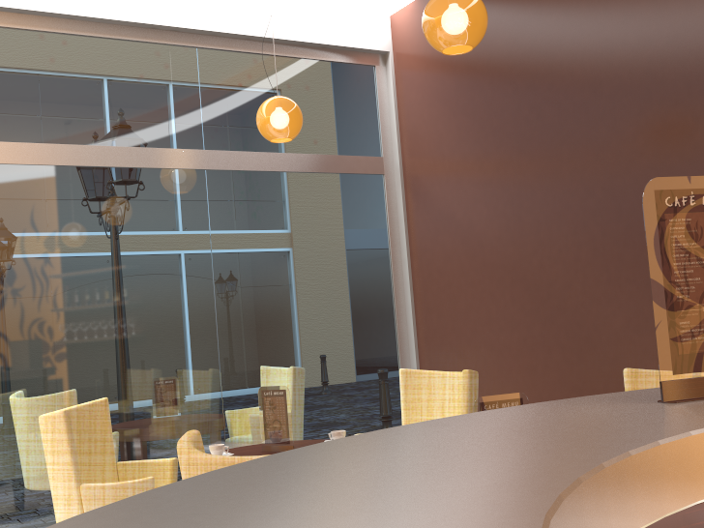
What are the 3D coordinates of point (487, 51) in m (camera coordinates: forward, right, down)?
(6.05, 0.95, -1.49)

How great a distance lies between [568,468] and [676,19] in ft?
13.7

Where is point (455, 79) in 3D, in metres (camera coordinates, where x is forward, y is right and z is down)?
(6.37, 0.77, -1.36)

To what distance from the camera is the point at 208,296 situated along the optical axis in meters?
6.09

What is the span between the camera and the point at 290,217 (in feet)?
21.3

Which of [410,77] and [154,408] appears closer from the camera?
[154,408]

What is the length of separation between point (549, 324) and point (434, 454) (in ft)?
15.0

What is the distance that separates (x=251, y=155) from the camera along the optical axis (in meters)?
6.38

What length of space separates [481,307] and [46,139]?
126 inches

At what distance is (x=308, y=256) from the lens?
21.5 feet

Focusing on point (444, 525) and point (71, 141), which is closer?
point (444, 525)

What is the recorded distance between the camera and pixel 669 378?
1.57m

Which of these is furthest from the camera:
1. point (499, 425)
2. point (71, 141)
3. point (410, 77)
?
point (410, 77)

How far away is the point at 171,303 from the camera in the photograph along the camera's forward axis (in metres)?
5.94

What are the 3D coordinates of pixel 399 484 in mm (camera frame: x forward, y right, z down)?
(971, 54, 250)

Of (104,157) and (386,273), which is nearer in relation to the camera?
(104,157)

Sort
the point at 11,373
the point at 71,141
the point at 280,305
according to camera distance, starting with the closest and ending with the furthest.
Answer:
the point at 11,373, the point at 71,141, the point at 280,305

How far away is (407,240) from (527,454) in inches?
230

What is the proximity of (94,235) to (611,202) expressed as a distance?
3320 mm

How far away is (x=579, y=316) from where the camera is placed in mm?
5349

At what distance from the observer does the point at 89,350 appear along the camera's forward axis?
5.62 meters

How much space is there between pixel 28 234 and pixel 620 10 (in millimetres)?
3872

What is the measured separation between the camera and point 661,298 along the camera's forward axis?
5.19 feet
